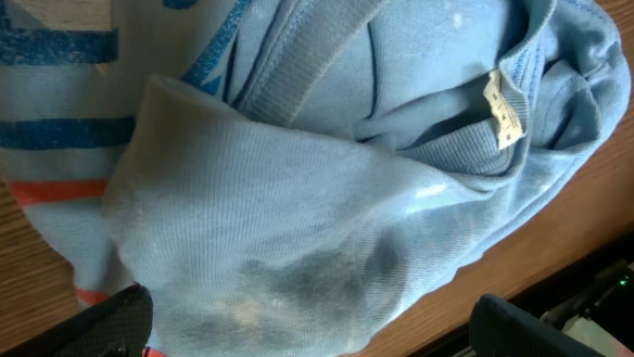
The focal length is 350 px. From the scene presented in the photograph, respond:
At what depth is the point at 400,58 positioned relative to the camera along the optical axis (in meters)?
0.118

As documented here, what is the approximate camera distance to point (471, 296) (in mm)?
313

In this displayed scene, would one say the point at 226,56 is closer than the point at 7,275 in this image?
Yes

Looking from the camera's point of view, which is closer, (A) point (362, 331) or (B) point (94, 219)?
(B) point (94, 219)

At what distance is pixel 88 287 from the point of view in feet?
0.396

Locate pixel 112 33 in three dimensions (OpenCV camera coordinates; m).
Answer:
(-0.050, -0.035, 0.085)

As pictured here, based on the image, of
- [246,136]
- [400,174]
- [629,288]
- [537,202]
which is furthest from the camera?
[629,288]

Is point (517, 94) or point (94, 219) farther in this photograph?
point (517, 94)

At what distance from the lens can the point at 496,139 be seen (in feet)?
0.444

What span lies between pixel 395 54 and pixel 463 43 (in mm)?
28

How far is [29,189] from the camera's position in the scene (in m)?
0.096

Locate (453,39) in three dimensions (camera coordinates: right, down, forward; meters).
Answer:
(0.048, -0.049, 0.124)

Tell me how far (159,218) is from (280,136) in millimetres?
38

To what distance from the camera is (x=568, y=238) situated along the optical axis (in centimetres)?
33.4

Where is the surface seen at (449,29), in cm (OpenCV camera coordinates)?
(4.6, -5.1, 12.2)

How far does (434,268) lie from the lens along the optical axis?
133mm

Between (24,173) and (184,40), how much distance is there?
2.21 inches

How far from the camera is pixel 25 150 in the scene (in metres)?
0.090

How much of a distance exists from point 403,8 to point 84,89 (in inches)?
3.76

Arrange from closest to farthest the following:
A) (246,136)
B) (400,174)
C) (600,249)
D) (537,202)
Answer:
(246,136)
(400,174)
(537,202)
(600,249)

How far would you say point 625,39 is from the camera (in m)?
0.215
